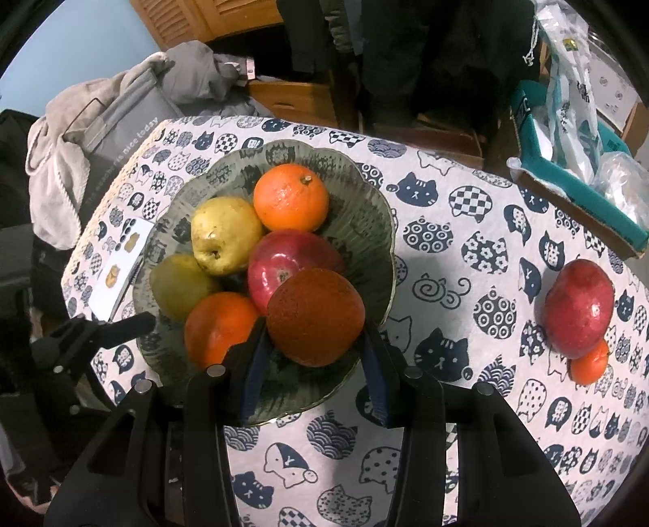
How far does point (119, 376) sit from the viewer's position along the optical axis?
0.21 meters

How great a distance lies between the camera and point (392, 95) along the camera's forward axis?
358mm

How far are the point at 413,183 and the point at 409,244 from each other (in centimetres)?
6.4

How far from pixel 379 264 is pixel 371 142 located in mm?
146

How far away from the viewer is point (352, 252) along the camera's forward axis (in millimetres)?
203

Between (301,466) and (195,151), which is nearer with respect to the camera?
(301,466)

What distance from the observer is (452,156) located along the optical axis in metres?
0.47

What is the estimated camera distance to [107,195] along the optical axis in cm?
34.3

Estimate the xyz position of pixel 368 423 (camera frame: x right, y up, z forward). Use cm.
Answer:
(3.8, -11.1, 14.4)

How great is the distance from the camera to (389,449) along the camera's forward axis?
0.13 meters

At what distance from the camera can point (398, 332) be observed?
0.550ft

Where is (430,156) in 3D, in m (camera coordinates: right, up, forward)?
(0.114, 0.104, 0.212)

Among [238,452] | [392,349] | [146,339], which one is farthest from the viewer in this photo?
[146,339]

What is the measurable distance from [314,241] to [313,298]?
7.2 centimetres

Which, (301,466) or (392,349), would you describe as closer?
(392,349)

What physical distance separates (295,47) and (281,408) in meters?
0.60

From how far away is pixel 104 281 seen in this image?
271 mm
